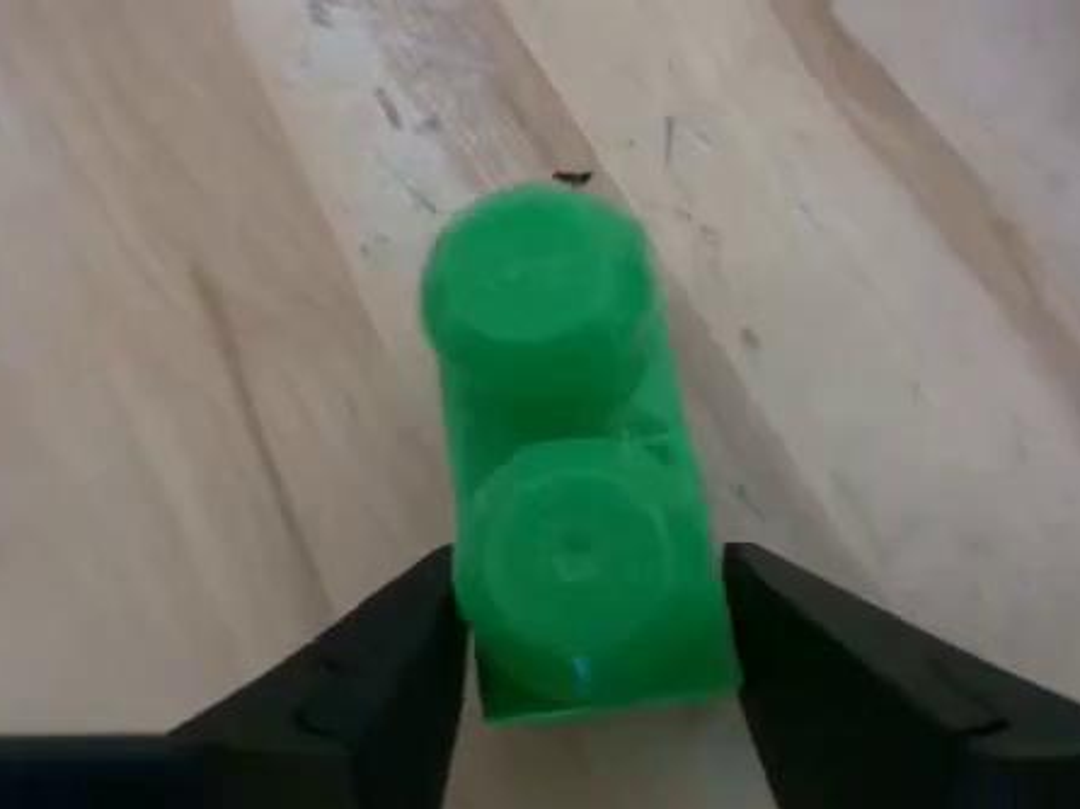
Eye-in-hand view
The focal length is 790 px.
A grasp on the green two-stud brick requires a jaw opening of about 2.9 cm.
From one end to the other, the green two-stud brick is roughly 5.9 cm.
